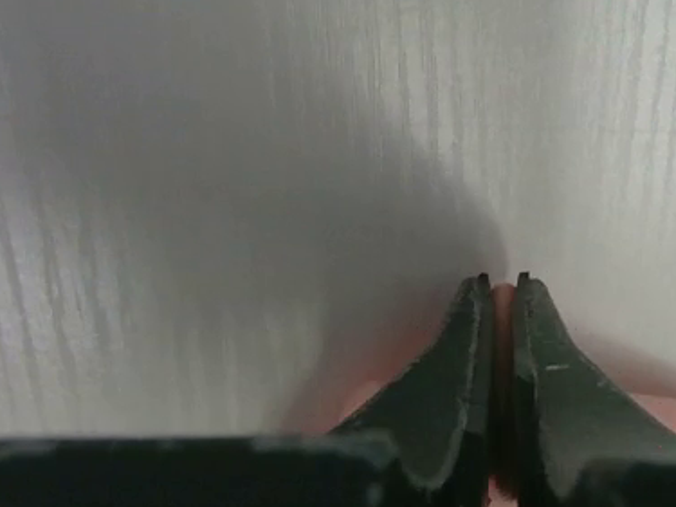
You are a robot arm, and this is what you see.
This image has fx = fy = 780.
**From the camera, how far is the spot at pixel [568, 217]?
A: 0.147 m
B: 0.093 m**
A: 0.147 m

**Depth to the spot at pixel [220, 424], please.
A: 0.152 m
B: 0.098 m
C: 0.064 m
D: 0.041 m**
A: 0.152 m

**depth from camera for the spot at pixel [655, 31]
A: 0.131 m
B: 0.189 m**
A: 0.131 m

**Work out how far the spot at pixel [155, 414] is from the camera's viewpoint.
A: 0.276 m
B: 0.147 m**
B: 0.147 m

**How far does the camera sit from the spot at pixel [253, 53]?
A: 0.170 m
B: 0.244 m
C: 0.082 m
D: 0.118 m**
D: 0.118 m

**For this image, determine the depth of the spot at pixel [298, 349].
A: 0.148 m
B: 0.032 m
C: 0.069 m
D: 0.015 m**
A: 0.148 m

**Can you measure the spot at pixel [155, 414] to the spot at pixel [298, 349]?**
0.026 m.

